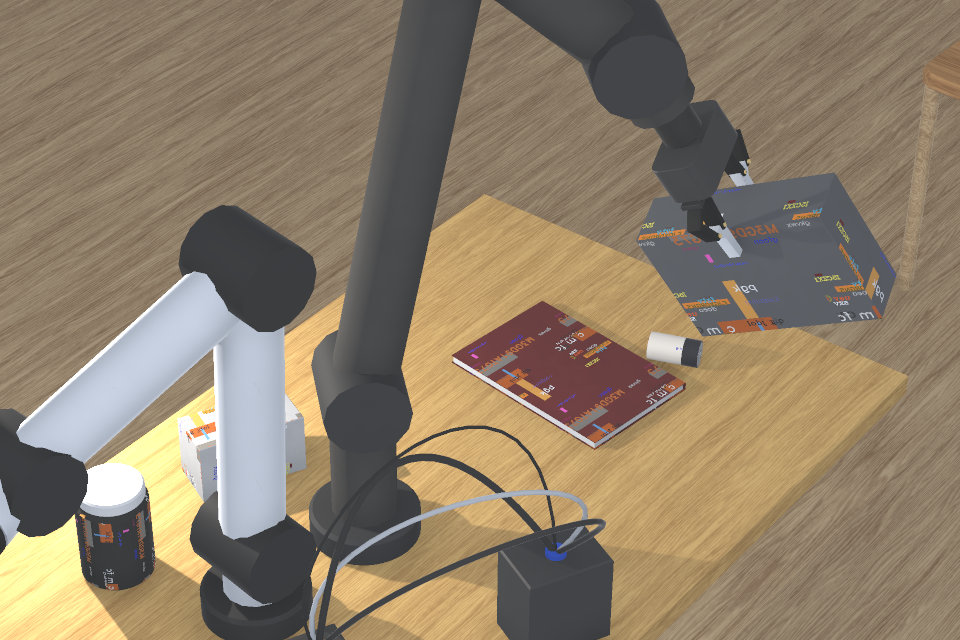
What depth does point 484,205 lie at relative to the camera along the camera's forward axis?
9.954 ft

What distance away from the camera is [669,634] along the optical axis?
11.747ft

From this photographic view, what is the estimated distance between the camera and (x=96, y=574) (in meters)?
2.428

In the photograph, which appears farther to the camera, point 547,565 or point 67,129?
point 67,129

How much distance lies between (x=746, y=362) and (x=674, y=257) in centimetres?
39.6

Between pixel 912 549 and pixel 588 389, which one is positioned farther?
pixel 912 549

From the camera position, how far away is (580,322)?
9.223 ft

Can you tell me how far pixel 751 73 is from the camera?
494.5cm

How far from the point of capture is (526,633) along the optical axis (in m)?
2.337

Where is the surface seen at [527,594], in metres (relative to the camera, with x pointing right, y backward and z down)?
(0.047, -2.306, 0.271)

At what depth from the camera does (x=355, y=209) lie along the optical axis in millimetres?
4517

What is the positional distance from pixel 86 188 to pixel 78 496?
242.7 centimetres

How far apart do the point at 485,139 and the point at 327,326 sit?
195.2 centimetres

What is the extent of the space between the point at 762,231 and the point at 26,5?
3.171 m

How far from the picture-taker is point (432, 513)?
2.208 metres

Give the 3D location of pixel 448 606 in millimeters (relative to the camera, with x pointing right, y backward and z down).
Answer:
(-33, -2428, 298)

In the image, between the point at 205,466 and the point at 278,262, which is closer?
the point at 278,262
